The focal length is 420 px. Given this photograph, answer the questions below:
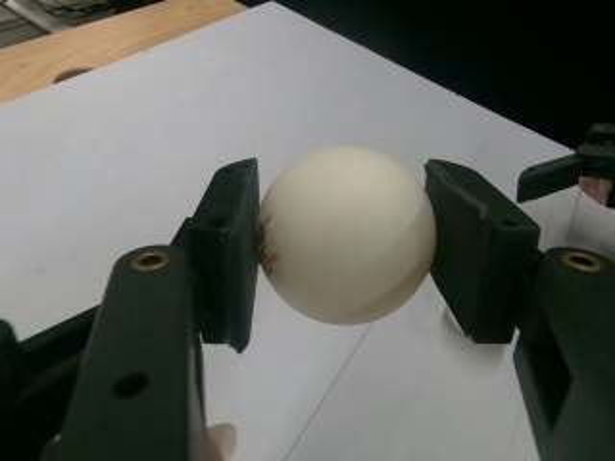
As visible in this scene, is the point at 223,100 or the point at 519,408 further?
the point at 223,100

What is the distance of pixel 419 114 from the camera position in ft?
1.34

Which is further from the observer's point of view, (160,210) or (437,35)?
(437,35)

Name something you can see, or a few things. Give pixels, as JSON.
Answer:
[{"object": "white ball", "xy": [346, 233]}]

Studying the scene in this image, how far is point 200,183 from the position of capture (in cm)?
28.9

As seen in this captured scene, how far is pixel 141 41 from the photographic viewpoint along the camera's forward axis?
0.43 meters

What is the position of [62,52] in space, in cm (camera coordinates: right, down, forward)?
(-23.0, -16.7, 39.4)

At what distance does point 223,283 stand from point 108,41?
436 mm

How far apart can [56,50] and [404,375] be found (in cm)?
41.7

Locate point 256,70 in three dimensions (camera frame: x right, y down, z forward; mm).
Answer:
(-49, -155, 402)

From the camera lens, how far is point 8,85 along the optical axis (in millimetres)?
350

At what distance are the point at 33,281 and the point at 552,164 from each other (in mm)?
310

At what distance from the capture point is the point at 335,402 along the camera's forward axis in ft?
0.69

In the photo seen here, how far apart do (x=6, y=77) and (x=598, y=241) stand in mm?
512

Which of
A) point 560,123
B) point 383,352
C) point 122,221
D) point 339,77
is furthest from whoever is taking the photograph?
point 560,123

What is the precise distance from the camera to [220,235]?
7.8 cm

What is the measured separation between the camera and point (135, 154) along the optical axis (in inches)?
11.60

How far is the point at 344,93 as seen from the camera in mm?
408
